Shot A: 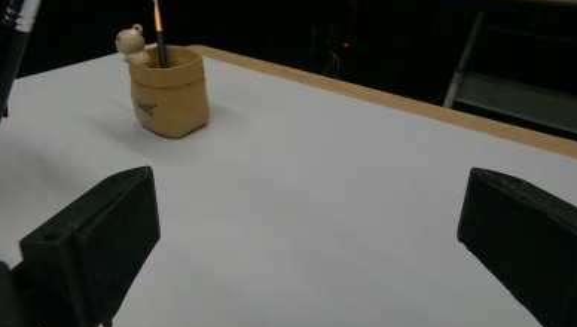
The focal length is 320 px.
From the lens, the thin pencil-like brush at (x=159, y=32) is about 344mm away.
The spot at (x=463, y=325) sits 186mm from the camera.
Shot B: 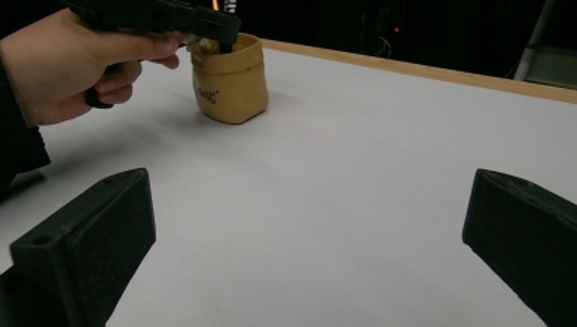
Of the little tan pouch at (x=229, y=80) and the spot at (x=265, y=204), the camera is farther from the little tan pouch at (x=229, y=80).
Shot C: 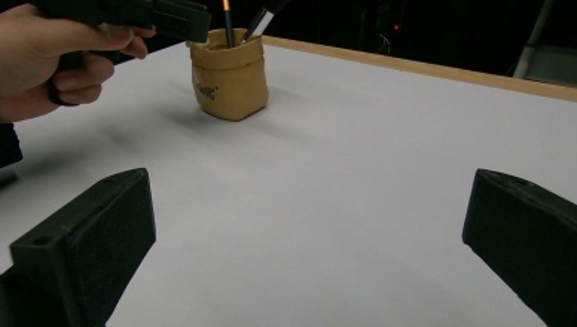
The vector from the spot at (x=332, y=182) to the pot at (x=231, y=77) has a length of 148mm.
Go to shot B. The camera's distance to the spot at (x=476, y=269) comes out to 186mm.
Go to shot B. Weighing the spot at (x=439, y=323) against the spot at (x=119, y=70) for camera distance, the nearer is the spot at (x=439, y=323).
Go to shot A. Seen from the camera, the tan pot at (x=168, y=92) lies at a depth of 312mm.
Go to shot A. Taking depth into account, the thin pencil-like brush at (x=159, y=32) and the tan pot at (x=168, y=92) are 82mm apart.
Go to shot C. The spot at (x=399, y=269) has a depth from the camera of 187mm.
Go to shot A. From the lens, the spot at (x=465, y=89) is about 1544mm away.
